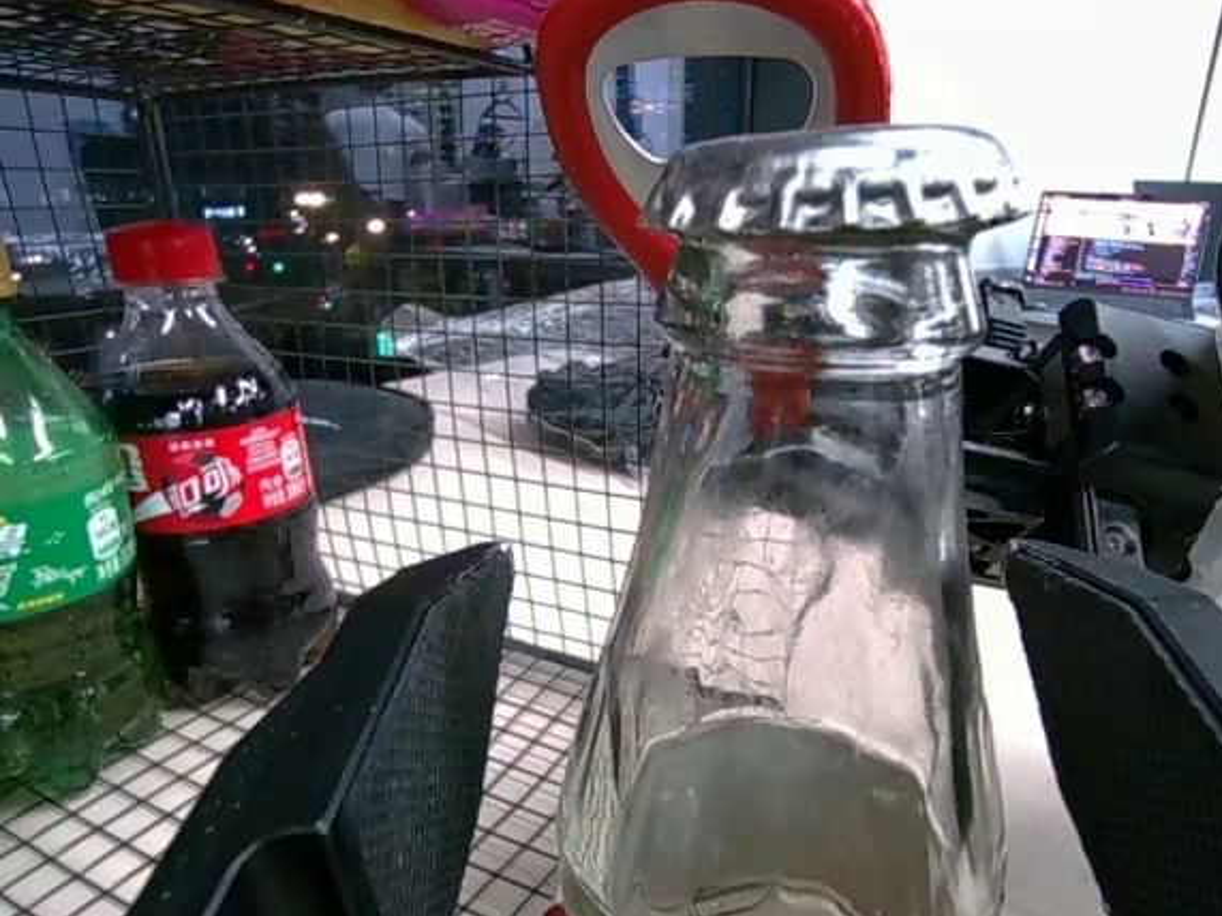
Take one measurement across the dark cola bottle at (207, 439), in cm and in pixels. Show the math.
Physical span: about 15.3 cm
Endpoints: (155, 220), (267, 684)
Apparent span = sqrt((267 - 155)^2 + (684 - 220)^2) = 477 px
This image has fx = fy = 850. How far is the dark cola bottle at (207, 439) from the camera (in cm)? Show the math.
Distance from the camera = focal length * physical span / apparent span = 850 * 15.3 / 477 = 27.3 cm
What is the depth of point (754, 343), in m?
0.078
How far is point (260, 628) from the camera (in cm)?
28.6
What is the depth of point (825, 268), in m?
0.074
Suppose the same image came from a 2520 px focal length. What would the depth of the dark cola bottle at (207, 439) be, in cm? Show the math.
Distance from the camera = focal length * physical span / apparent span = 2520 * 15.3 / 477 = 80.8 cm
